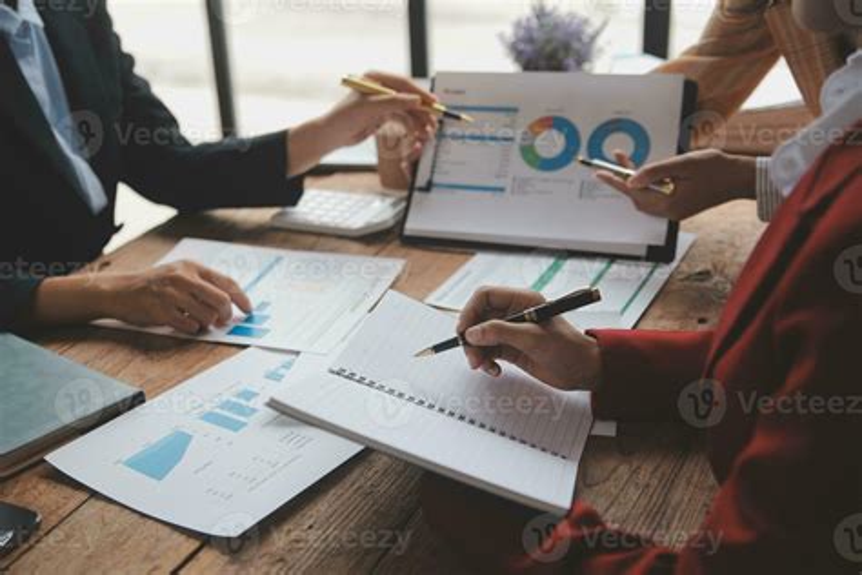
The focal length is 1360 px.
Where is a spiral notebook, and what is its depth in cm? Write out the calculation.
Location: (448, 408)
Edge pixels: (288, 383), (579, 459)
Span in pixels = √((579 − 288)² + (459 − 383)²) = 301 px
True span ≈ 21.1 cm
Distance from the camera = focal length × true span / span in pixels = 1360 × 21.1 / 301 = 95.3 cm
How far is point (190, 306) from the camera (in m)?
1.155
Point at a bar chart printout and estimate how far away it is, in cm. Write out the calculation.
Location: (208, 450)
Edge pixels: (59, 468), (357, 446)
Span in pixels = √((357 − 59)² + (468 − 446)²) = 299 px
True span ≈ 21.3 cm
Distance from the camera = focal length × true span / span in pixels = 1360 × 21.3 / 299 = 96.9 cm
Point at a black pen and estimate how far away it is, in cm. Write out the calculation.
Location: (528, 317)
Edge pixels: (415, 355), (599, 292)
Span in pixels = √((599 − 415)² + (355 − 292)²) = 194 px
True span ≈ 14.2 cm
Distance from the camera = focal length × true span / span in pixels = 1360 × 14.2 / 194 = 99.5 cm
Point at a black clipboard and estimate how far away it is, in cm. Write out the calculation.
Location: (650, 252)
Edge pixels: (402, 241), (690, 146)
Span in pixels = √((690 − 402)² + (241 − 146)²) = 303 px
True span ≈ 28.1 cm
Distance from the camera = focal length × true span / span in pixels = 1360 × 28.1 / 303 = 126.1 cm
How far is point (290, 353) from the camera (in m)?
1.109
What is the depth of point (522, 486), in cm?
88.1
